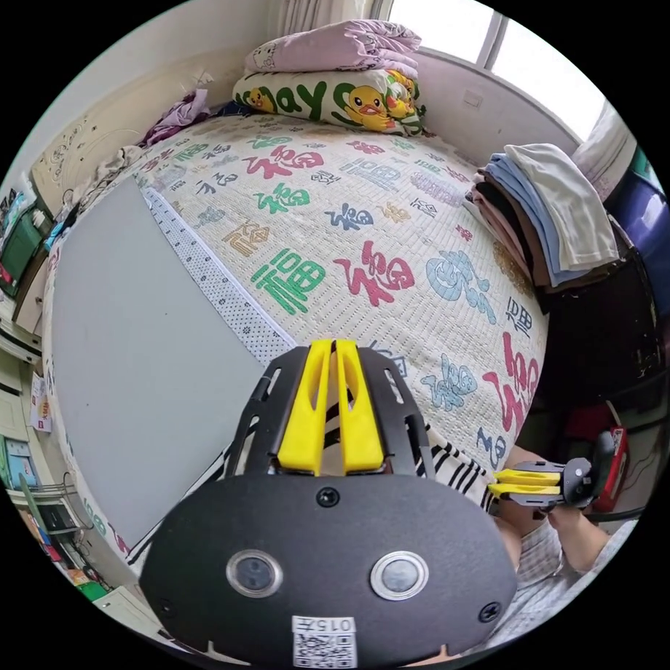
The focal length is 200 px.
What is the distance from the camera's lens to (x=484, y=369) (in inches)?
11.72

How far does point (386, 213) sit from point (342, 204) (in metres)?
0.10

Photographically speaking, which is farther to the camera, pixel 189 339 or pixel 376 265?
pixel 376 265

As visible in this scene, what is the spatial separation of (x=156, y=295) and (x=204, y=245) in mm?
130

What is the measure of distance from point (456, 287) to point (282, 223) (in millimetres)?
358

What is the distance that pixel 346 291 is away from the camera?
12.39 inches

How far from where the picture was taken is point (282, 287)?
1.010 feet

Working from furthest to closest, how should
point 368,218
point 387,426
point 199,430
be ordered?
point 368,218
point 199,430
point 387,426

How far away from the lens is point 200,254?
0.31 metres

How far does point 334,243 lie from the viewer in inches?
13.72

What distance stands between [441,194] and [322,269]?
1.622ft

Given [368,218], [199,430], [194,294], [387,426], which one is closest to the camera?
[387,426]

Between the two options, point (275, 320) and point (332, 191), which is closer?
point (275, 320)

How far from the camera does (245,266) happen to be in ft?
1.03

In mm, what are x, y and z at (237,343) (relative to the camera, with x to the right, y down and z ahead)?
(-134, 11, 263)

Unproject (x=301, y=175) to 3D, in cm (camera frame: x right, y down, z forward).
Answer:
(-8.5, -41.4, 43.2)

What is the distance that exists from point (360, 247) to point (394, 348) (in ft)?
0.63

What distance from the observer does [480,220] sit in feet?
1.50

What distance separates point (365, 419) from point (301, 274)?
284 millimetres

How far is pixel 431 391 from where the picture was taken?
0.27 m

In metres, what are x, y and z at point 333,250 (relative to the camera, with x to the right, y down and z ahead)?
(-0.002, -0.147, 0.343)

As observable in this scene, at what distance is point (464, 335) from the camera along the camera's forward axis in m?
0.32
